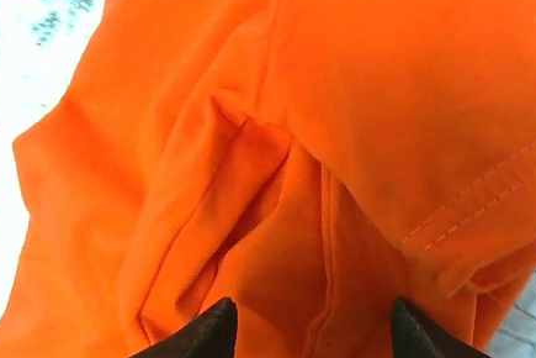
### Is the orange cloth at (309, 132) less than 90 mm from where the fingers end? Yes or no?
Yes

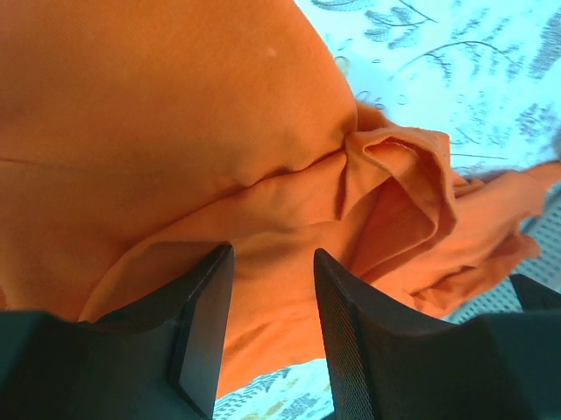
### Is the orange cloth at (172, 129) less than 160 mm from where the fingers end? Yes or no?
Yes

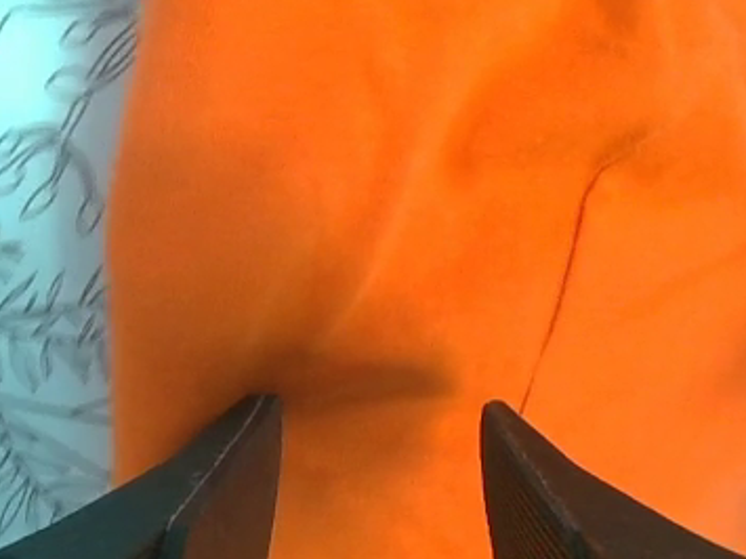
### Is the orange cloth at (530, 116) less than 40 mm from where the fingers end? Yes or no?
No

